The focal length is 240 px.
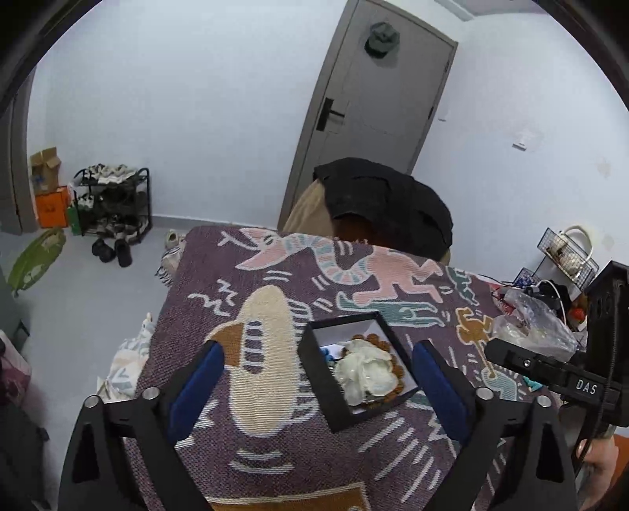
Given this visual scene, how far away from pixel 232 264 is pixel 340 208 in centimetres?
33.9

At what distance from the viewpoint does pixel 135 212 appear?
1.257 meters

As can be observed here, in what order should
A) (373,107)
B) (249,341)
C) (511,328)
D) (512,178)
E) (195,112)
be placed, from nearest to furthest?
(249,341), (511,328), (512,178), (195,112), (373,107)

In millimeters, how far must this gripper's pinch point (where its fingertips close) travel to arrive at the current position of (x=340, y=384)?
126

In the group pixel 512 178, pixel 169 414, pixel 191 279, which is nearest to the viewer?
pixel 169 414

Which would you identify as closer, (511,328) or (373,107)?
(511,328)

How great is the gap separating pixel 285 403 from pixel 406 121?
1837mm

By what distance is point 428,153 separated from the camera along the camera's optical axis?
147.7 cm

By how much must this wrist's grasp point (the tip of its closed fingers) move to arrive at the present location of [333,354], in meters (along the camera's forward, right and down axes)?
(0.172, 0.022, 0.070)

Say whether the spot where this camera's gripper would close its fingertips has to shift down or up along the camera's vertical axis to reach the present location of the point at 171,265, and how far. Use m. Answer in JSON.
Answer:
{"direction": "up", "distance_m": 0.050}

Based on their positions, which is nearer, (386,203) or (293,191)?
(386,203)

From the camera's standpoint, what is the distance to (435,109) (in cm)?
134.1

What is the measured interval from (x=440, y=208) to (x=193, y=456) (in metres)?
0.855

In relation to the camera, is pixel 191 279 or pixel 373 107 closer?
pixel 191 279

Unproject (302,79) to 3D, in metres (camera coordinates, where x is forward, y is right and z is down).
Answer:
(1.153, -0.086, -1.210)

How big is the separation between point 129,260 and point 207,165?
81.8 cm

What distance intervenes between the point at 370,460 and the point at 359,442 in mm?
27

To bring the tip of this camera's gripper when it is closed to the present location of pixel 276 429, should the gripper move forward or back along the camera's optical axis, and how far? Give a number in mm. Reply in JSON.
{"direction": "forward", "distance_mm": 77}

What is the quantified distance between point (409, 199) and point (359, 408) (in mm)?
645

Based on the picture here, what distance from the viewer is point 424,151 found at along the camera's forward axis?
1.511 metres

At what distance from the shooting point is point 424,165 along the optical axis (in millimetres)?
1517

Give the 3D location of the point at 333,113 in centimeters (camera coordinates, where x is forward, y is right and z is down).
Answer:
(132.8, 11.3, -104.0)

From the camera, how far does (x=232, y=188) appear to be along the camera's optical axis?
155.0 centimetres

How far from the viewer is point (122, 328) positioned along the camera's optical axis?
0.907 metres

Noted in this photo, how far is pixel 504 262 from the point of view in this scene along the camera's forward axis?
0.903 m

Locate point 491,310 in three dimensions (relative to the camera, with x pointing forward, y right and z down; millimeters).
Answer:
(519, 466, 100)

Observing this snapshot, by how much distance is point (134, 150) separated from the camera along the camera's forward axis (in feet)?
3.804
